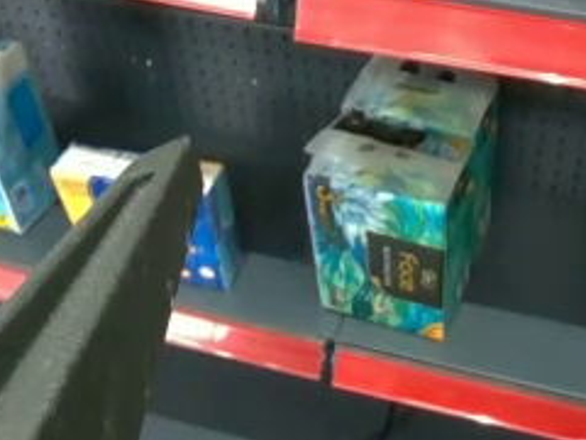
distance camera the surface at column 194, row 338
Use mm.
about 827 millimeters

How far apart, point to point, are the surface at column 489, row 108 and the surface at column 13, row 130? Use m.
about 0.478 meters

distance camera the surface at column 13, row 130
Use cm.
about 87.2 centimeters

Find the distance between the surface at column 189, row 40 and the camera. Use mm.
about 954 millimeters

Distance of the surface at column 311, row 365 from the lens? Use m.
about 0.793 meters

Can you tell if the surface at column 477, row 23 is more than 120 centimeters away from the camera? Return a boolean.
false

